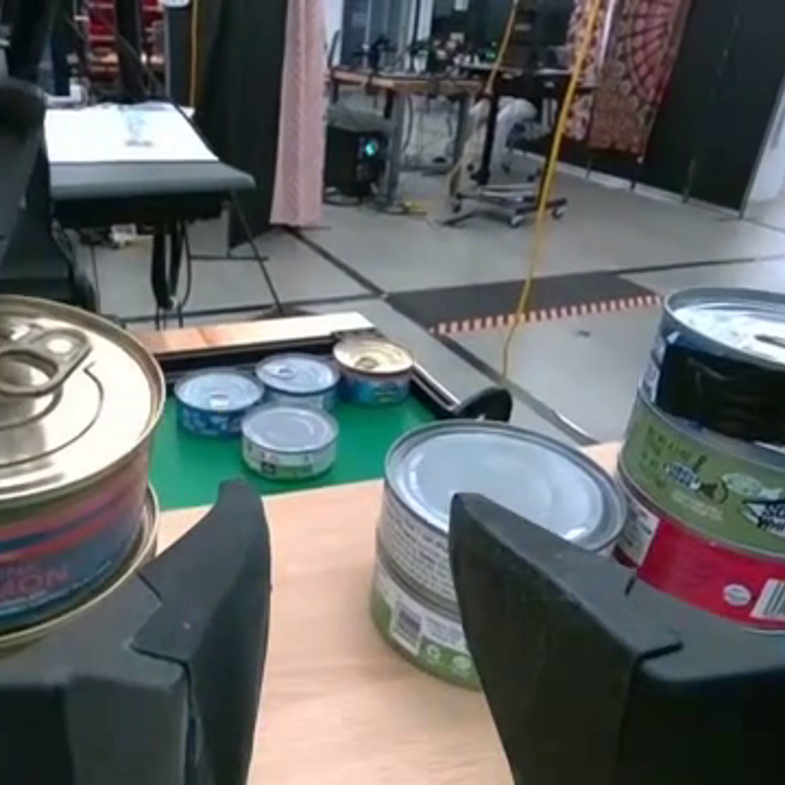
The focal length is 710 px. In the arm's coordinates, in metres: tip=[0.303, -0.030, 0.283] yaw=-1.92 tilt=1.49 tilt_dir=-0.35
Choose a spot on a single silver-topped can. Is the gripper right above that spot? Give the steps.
Single silver-topped can: pixel (480, 472)
Going straight down, the gripper lands: below the picture
Offset right in the picture ≈ 0.060 m
Offset up in the picture ≈ 0.135 m
Picture right, in the arm's axes = (cos(yaw), sin(yaw)) = (cos(-1.92), sin(-1.92)) = (-0.342, -0.940)
Picture up, in the arm's axes = (-sin(yaw), cos(yaw)) = (0.940, -0.342)
Move = offset right · picture right + offset up · picture up = 0.060 · (-0.342, -0.940) + 0.135 · (0.940, -0.342) = (0.106, -0.103) m
Target = tip + move = (0.303, -0.030) + (0.106, -0.103) = (0.409, -0.133) m
Distance to move = √(0.106² + (-0.103)²) = 0.148 m
Lined up (within 0.02 m)? 0.148 ≥ 0.02, so no
